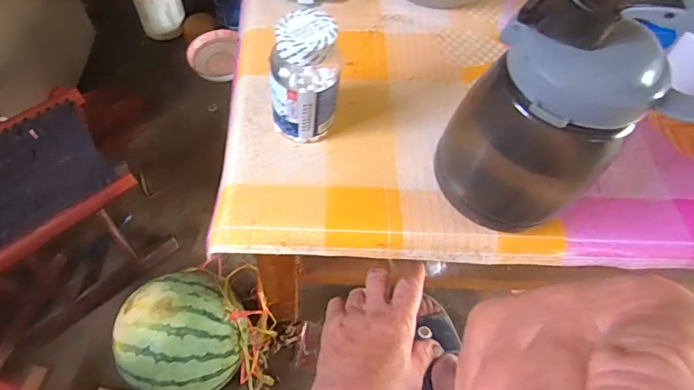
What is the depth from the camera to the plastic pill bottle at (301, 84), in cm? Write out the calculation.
Edges: (305, 7), (305, 143)
Real size across the line of sight ≈ 12.4 cm
Size in the image = 143 − 7 = 136 px
Focal length ≈ 430 px
Depth = focal length × real size / size in the image = 430 × 12.4 / 136 = 39.2 cm
